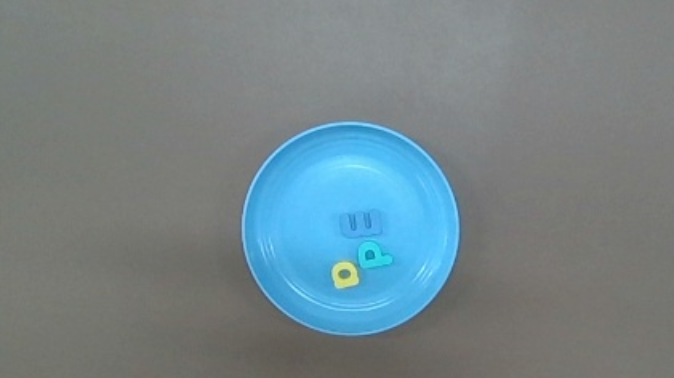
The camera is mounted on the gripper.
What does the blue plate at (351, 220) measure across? ~20 cm
